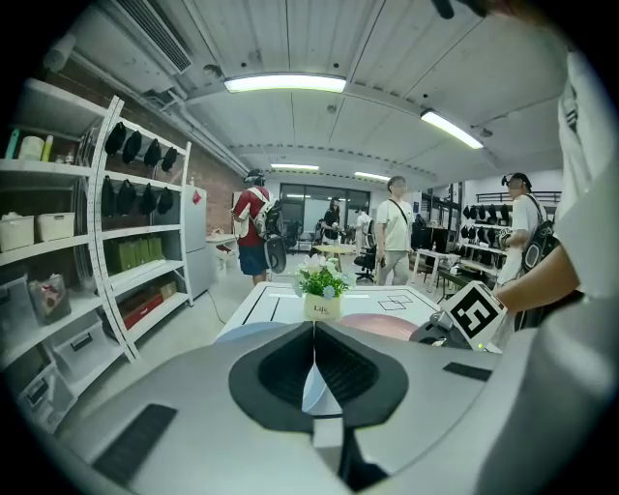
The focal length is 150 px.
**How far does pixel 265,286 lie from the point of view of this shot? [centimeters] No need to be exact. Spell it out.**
Sixty-six centimetres.

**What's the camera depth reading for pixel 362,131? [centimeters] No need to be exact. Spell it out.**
Two hundred twenty-four centimetres.

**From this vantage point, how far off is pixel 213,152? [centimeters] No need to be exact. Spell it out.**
Two hundred thirty-five centimetres.

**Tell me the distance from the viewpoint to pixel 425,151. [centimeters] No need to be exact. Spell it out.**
Two hundred thirty-three centimetres.

